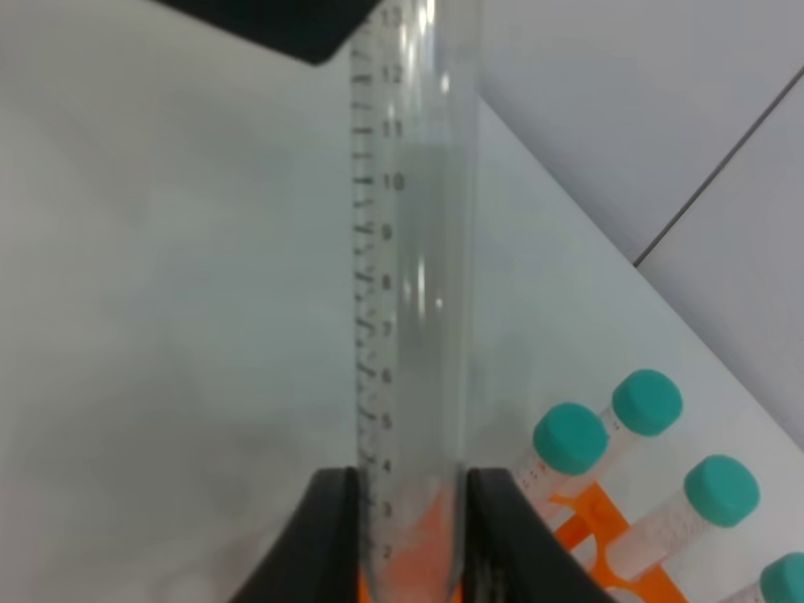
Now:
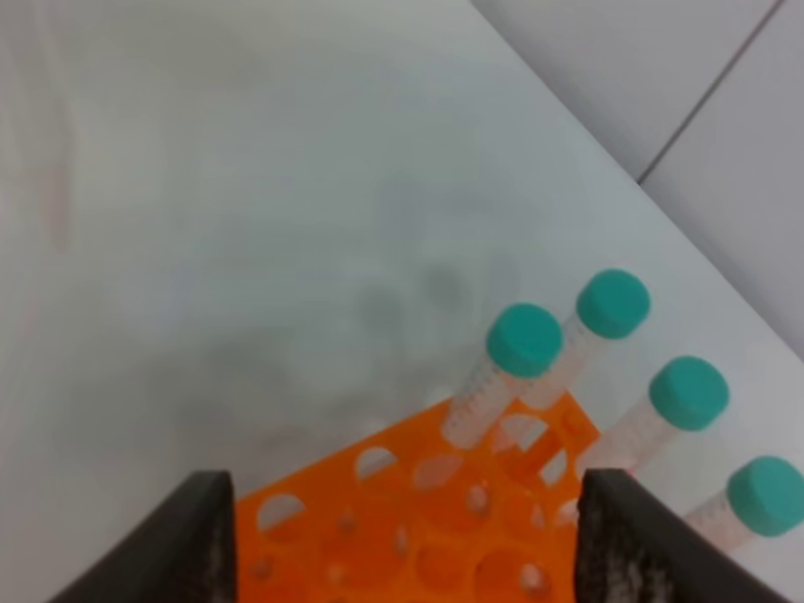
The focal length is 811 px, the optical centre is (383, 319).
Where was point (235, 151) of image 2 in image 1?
[261, 234]
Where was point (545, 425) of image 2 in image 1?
[572, 511]
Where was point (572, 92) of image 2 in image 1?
[571, 180]
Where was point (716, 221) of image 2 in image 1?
[711, 306]
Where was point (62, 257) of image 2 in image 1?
[99, 339]
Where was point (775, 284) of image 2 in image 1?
[768, 368]
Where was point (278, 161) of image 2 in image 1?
[301, 244]
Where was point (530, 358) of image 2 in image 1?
[579, 458]
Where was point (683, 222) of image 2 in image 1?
[678, 306]
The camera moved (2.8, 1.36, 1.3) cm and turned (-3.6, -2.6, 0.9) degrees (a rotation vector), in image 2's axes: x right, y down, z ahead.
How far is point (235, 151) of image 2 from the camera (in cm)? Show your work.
In image 1: (261, 234)
Lens distortion: small
With the camera's turn undone = (261, 234) rotated by (3.6, 2.6, -0.9) degrees = (296, 184)
Disparity in x = 296 − 235 = 61 px
Pixels from centre = 296 − 383 = -87 px
Depth = (focal length × move right − pixels from centre × move ahead) ÷ disparity = (811 × 2.8 − (-87) × 1.3) ÷ 61 = (2270.8 − (-113.1)) ÷ 61 = 2383.9 ÷ 61 = 39.1 cm
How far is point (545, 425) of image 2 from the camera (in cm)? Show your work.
In image 1: (572, 511)
Lens distortion: small
With the camera's turn undone = (572, 511) rotated by (3.6, 2.6, -0.9) degrees = (611, 457)
Disparity in x = 611 − 545 = 66 px
Pixels from centre = 611 − 383 = 228 px
Depth = (focal length × move right − pixels from centre × move ahead) ÷ disparity = (811 × 2.8 − 228 × 1.3) ÷ 66 = (2270.8 − 296.4) ÷ 66 = 1974.4 ÷ 66 = 29.9 cm
